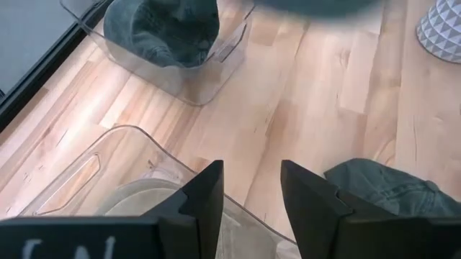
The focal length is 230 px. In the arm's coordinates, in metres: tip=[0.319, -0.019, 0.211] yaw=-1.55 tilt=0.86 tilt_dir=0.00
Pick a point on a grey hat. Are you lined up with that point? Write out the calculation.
Grey hat: pixel (407, 195)
Going straight down, the gripper lands at: (237, 228)
Error right in the picture ≈ 0.208 m
Error up in the picture ≈ 0.032 m
Picture right, in the arm's axes = (cos(yaw), sin(yaw)) = (cos(-1.55), sin(-1.55)) = (0.021, -1.000)
Picture up, in the arm's axes = (-sin(yaw), cos(yaw)) = (1.000, 0.021)
Move = error right × picture right + error up × picture up = 0.208 × (0.021, -1.000) + 0.032 × (1.000, 0.021) = (0.036, -0.207) m
Goal = tip + move = (0.319, -0.019) + (0.036, -0.207) = (0.355, -0.226) m
Length of the move = √(0.036² + (-0.207)²) = 0.210 m
Lined up (within 0.02 m)? 0.210 ≥ 0.02, so no
